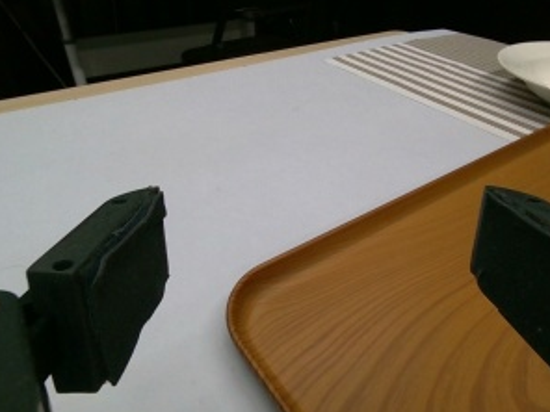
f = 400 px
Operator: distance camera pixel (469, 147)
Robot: Estimated at 0.339m.
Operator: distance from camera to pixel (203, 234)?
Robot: It's 0.253m away.
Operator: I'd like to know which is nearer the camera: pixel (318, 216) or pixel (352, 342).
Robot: Looks like pixel (352, 342).
